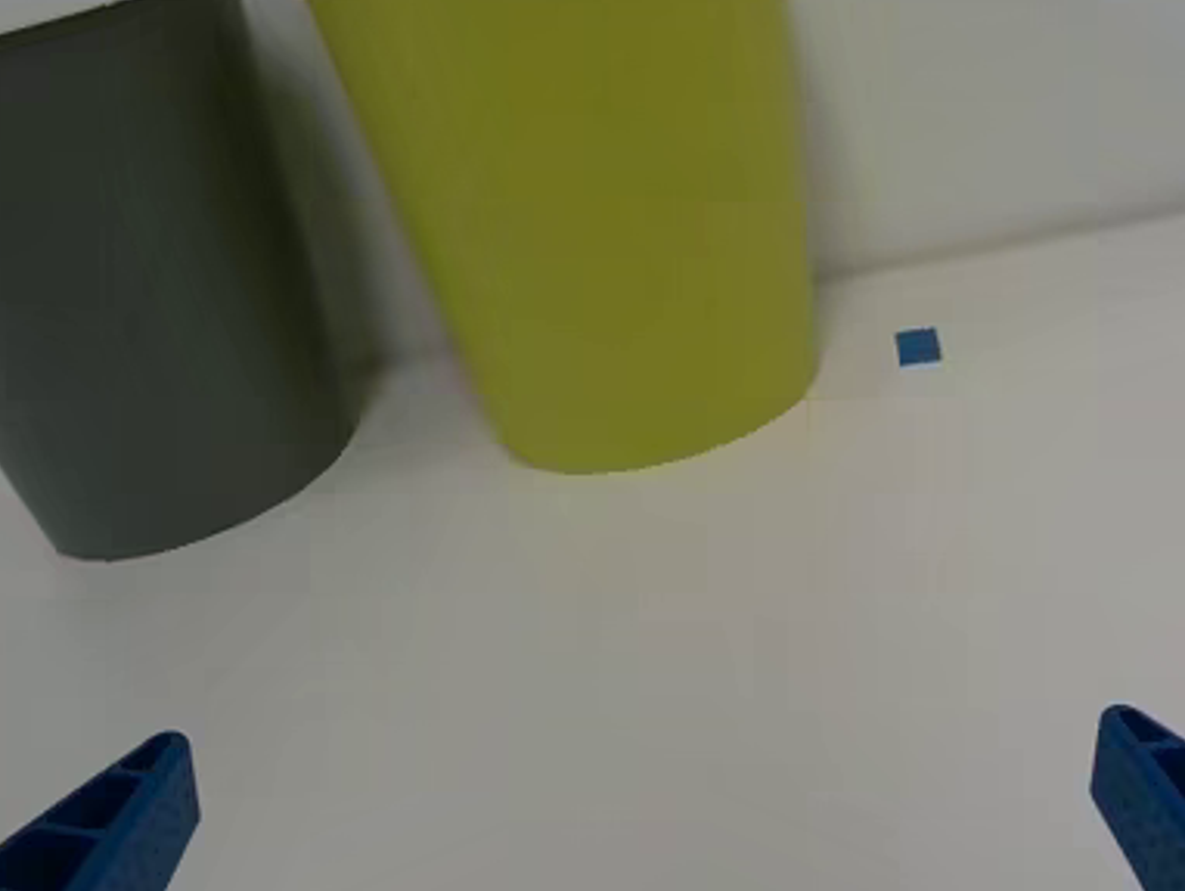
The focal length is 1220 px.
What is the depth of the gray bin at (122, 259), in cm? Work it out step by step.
Actual size ≈ 22.4 cm
Edge pixels: (28, 30), (210, 536)
Apparent size = sqrt((210 - 28)^2 + (536 - 30)^2) = 538 px
Distance = focal length * actual size / apparent size = 1220 * 22.4 / 538 = 50.8 cm
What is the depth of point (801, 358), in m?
0.532
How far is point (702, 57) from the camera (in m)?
0.439
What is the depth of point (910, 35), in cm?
59.0
